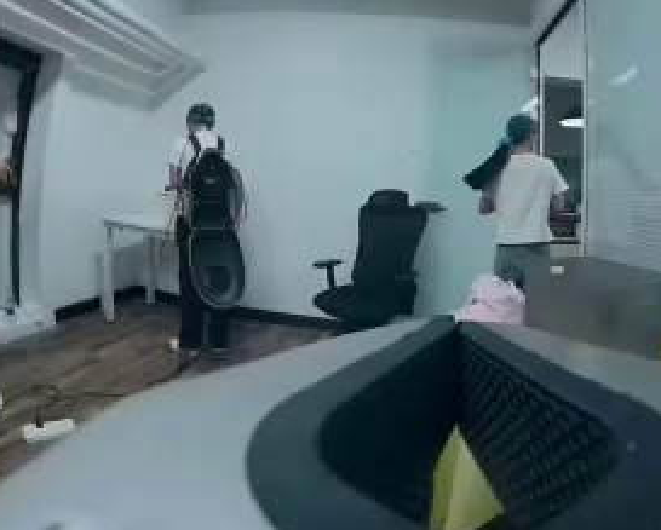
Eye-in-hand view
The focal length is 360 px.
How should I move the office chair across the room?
Hold it by the backrest or an armrest and push it slowly, keeping clear of the people and the cable on the floor.
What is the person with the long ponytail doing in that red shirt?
The shirt is white; they're standing facing away.
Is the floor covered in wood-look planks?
Yes, the floor has brown wood-look planks.
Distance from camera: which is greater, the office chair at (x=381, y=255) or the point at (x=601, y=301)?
The office chair is further away.
